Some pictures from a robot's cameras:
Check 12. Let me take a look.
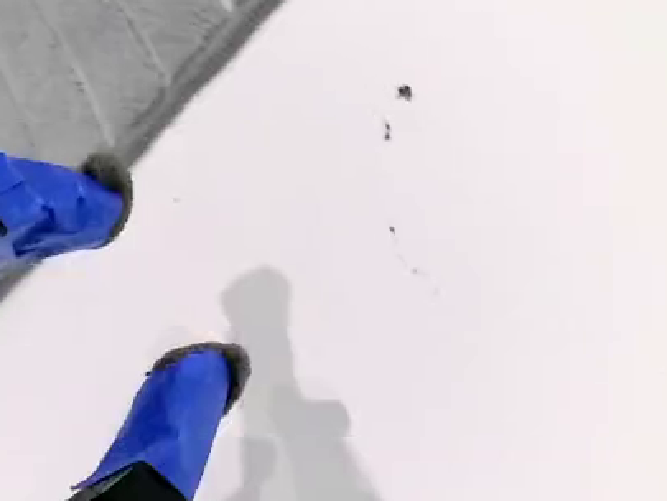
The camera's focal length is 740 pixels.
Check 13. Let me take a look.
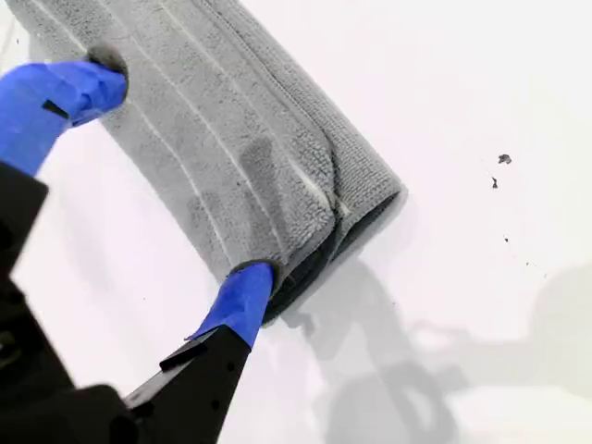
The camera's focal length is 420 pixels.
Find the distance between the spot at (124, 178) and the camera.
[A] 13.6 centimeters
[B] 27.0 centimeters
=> B
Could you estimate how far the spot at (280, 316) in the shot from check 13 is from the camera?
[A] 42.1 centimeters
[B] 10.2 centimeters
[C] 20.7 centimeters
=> C
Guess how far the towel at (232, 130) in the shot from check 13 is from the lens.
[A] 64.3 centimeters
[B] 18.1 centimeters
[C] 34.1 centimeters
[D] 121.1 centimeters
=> B
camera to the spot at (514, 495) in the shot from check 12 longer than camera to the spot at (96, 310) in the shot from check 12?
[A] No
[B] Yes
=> A
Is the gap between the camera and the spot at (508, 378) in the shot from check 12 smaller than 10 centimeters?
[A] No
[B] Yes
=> A
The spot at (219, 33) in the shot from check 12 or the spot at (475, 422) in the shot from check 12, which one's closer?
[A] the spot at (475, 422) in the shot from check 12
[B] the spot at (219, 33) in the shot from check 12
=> A
